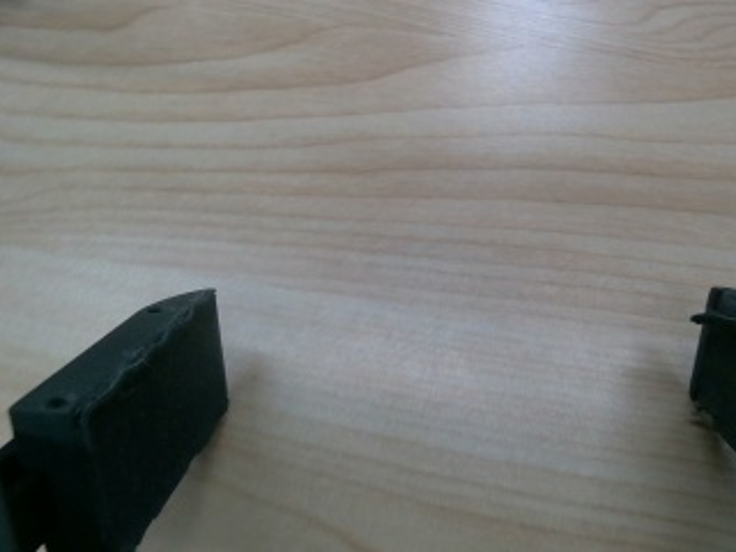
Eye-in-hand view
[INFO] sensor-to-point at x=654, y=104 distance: 12.7cm.
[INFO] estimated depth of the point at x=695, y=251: 10.7cm.
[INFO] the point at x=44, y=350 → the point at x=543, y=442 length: 10.3cm.
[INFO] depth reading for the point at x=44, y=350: 11.0cm.
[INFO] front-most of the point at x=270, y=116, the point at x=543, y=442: The point at x=543, y=442.
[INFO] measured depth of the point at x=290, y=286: 11.2cm.
